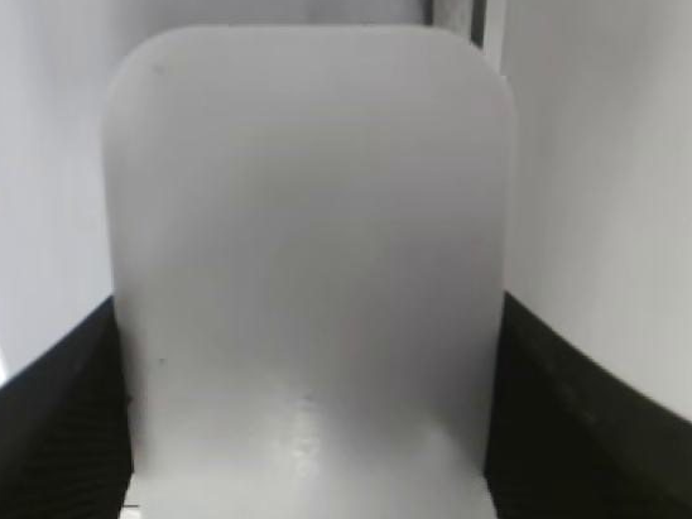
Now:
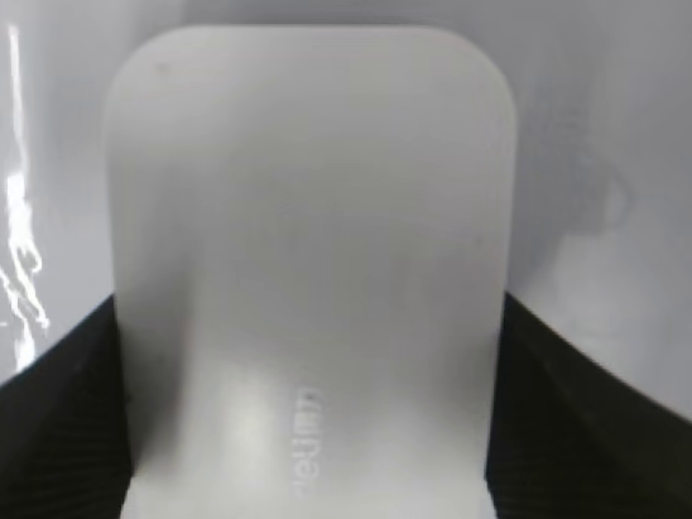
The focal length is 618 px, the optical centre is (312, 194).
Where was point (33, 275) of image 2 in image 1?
out of view
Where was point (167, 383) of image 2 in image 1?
moved
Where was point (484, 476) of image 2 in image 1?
moved
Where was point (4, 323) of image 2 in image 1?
out of view
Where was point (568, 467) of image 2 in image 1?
on the gripper
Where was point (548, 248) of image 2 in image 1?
out of view
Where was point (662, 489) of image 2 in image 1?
on the gripper
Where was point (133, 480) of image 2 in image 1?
moved
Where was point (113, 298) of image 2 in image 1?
on the gripper
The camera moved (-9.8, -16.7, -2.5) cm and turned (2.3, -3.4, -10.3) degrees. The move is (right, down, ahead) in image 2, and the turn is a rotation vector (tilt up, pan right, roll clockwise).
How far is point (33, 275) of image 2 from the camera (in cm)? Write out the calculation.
Same point in image 1: out of view, so can't triangulate
Estimated depth ≈ 16.2 cm
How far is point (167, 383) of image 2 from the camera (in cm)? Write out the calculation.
Same point in image 1: it moved, so can't triangulate
Estimated depth ≈ 10.3 cm
